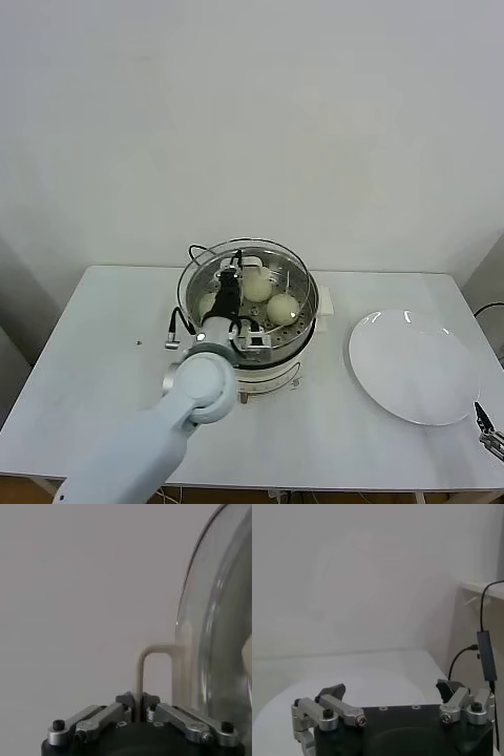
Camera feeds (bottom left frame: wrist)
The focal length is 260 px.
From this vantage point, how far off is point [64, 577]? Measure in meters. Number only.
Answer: 0.439
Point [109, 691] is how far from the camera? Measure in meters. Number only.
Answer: 0.440
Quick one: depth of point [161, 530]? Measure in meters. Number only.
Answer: 0.465
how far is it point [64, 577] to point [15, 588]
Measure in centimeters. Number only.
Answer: 8.3
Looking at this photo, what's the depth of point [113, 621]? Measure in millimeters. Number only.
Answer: 446
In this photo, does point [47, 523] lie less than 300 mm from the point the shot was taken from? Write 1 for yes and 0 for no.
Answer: 0
